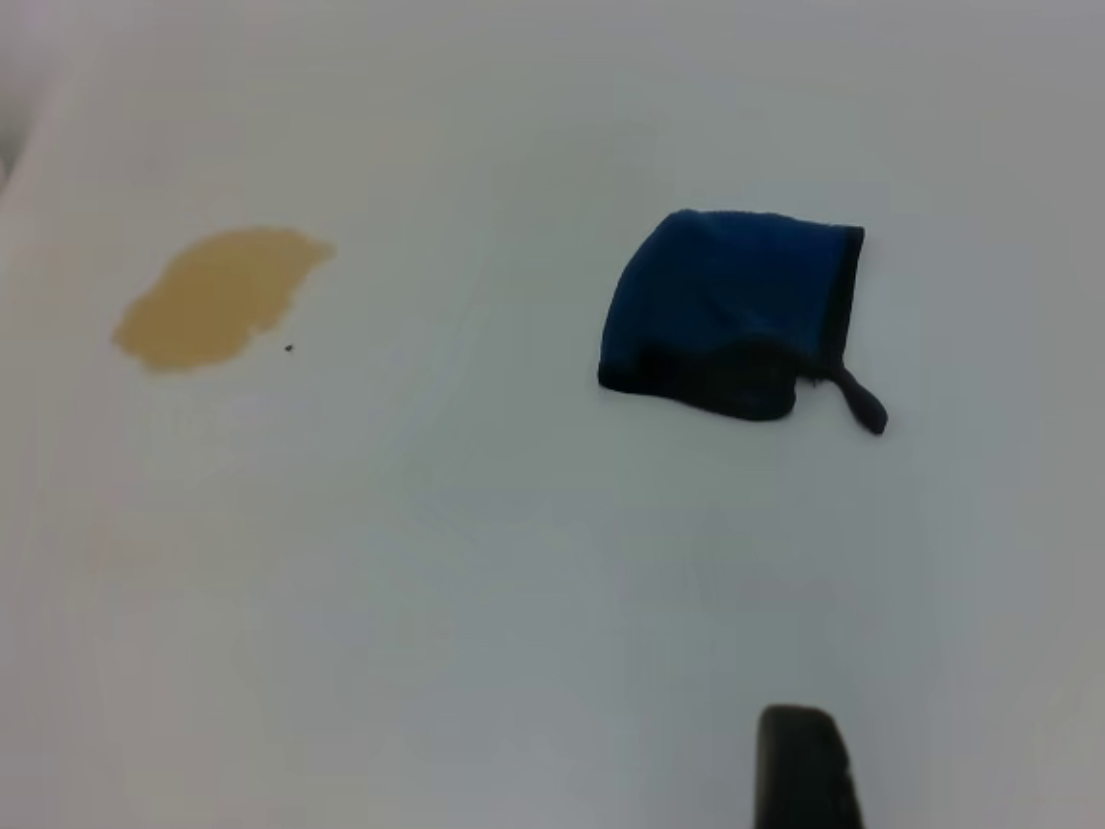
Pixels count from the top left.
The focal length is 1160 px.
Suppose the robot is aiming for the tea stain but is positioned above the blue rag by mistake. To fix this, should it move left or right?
left
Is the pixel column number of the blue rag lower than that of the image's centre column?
no
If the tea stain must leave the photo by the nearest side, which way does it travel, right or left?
left
